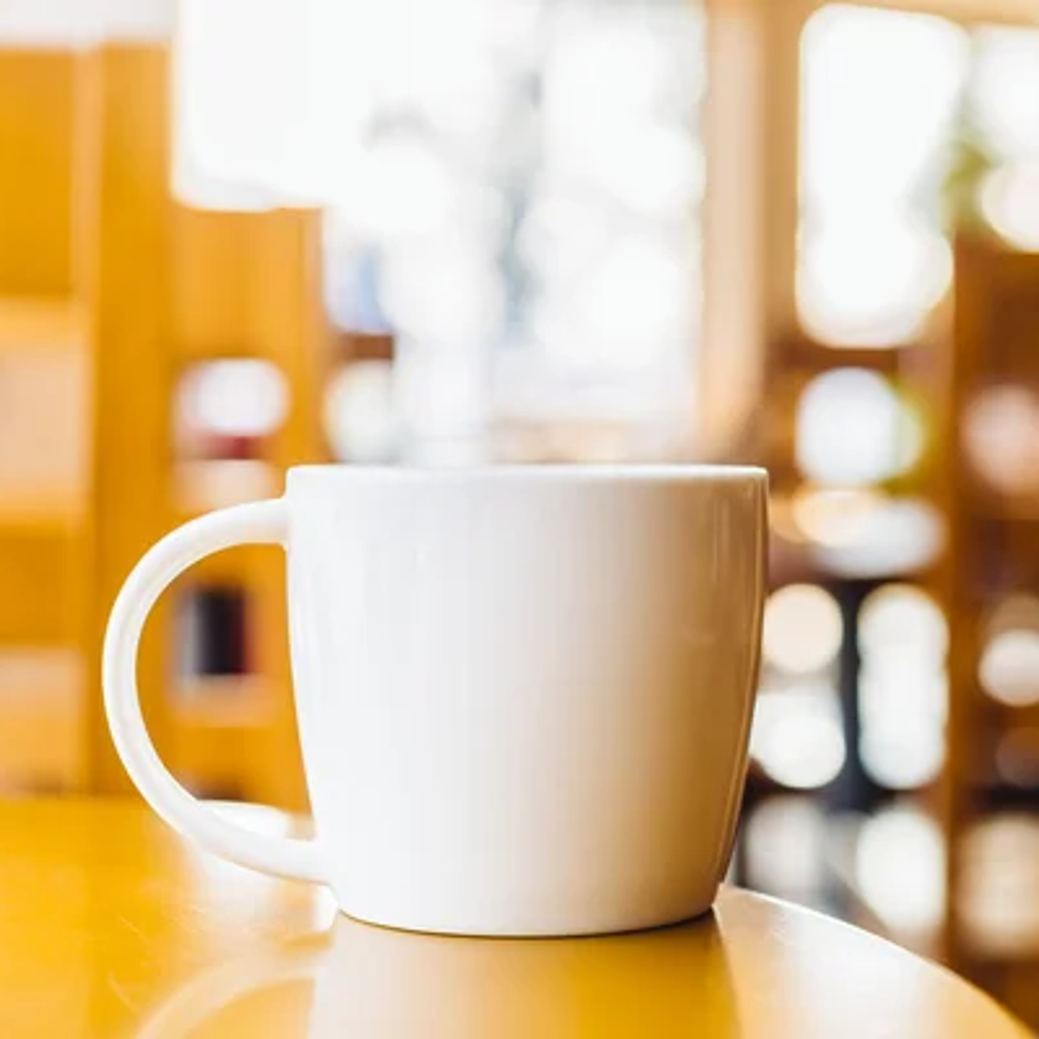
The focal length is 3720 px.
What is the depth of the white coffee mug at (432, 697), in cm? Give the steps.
Opposite edges: (103, 689), (757, 689)
True span ≈ 12.3 cm
Span in the image = 757 − 103 = 654 px
Distance from the camera = focal length × true span / span in the image = 3720 × 12.3 / 654 = 70.0 cm
